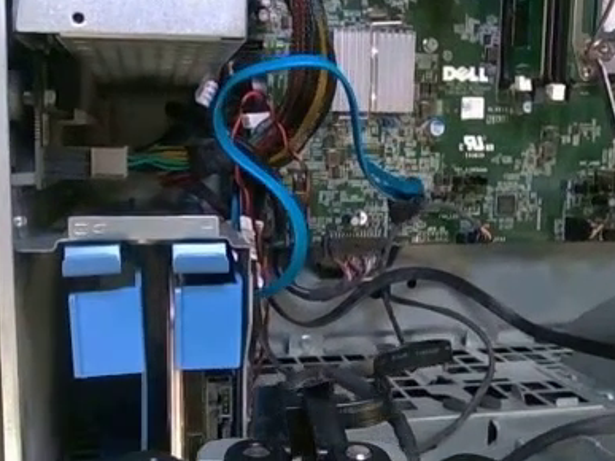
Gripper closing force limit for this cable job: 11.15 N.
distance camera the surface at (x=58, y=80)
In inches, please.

7.6

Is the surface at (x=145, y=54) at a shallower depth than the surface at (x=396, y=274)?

yes

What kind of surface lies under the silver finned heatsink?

The heatsink sits on a green circuit board.

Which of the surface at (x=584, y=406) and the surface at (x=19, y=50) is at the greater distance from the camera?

surface at (x=584, y=406)

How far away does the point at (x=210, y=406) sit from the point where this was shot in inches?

7.8

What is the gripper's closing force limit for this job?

The gripper's closing force limit is 11.15 N.

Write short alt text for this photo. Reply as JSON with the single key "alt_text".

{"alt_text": "Inside of an open computer case, with a green circuit board, a bright blue cable, black wires and blue plastic parts in a drive bay"}

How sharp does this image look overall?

Slightly soft and grainy

